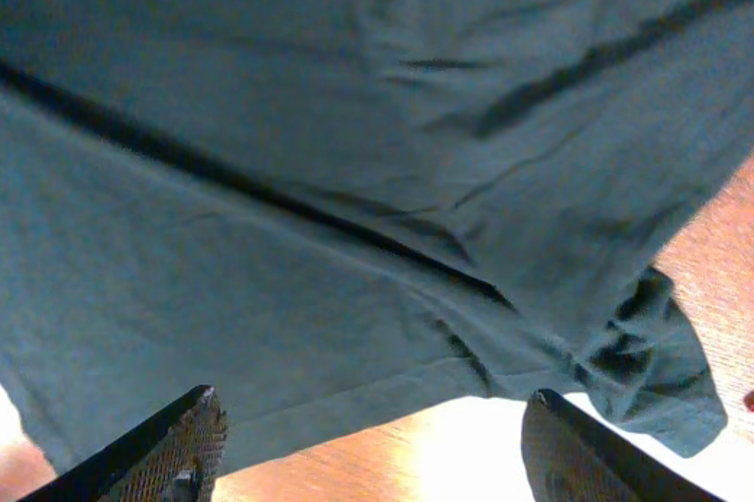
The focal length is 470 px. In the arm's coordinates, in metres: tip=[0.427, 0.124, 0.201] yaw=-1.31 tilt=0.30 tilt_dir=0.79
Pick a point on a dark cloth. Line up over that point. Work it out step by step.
Dark cloth: at (320, 196)
Going straight down, the gripper lands at: (425, 242)
Offset right in the image ~ -0.068 m
Offset up in the image ~ 0.028 m
Image right, in the arm's axes = (cos(yaw), sin(yaw)) = (cos(-1.31), sin(-1.31)) = (0.258, -0.966)
Image up, in the arm's axes = (-sin(yaw), cos(yaw)) = (0.966, 0.258)
Move = offset right * image right + offset up * image up = -0.068 * (0.258, -0.966) + 0.028 * (0.966, 0.258) = (0.010, 0.073) m
Goal = tip + move = (0.427, 0.124) + (0.010, 0.073) = (0.437, 0.197) m
Distance to move = sqrt(0.010**2 + 0.073**2) = 0.074 m
Already lined up (within 0.02 m)? 0.074 >= 0.02, so no
